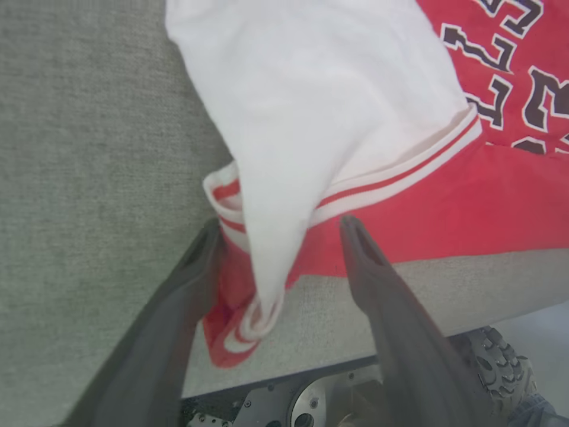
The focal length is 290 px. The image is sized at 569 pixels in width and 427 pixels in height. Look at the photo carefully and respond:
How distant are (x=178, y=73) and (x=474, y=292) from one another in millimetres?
225

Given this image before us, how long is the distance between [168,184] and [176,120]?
0.025 m

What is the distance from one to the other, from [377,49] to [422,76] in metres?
0.027

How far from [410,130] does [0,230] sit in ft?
0.545

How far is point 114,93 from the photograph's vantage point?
0.346 feet

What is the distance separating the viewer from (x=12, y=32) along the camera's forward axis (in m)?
0.093

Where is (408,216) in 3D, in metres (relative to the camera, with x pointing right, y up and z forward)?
(0.066, -0.002, 0.151)

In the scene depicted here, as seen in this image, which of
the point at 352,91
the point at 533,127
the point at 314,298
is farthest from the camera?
the point at 533,127

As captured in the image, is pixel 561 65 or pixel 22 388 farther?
pixel 561 65

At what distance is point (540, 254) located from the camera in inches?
8.48

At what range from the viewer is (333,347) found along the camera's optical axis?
168 mm

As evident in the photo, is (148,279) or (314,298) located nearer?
(148,279)

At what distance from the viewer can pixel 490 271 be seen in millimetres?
200

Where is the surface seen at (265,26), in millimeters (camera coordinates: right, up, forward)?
(-7, 73, 111)

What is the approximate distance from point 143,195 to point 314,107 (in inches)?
2.95

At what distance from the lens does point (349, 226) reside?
96 mm

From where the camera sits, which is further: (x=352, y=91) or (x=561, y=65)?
(x=561, y=65)

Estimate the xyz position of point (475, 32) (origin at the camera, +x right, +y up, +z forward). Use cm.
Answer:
(10.9, 10.4, 15.5)

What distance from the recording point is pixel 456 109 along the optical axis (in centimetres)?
14.0

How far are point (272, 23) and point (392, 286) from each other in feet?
0.348

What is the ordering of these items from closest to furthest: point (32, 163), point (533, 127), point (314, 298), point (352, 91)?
point (32, 163) < point (352, 91) < point (314, 298) < point (533, 127)

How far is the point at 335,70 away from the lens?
4.69 inches

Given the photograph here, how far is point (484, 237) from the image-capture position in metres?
0.180
